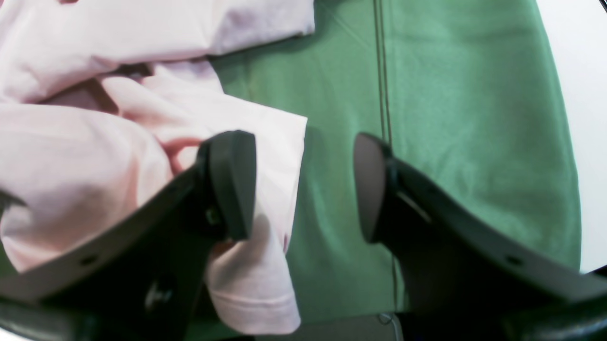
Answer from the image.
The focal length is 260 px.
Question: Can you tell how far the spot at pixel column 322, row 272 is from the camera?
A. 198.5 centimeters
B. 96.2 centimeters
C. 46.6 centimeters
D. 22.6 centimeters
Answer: D

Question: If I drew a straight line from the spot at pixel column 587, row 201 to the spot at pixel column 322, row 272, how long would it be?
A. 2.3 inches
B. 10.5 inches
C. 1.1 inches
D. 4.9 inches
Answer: B

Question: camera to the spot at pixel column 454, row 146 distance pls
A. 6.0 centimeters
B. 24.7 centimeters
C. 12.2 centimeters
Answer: B

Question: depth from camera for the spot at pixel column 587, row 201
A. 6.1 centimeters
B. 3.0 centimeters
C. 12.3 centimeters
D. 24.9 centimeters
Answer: D

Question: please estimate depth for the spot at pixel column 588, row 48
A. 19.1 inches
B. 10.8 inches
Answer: B

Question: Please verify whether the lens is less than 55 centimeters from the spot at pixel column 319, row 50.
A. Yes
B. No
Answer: A

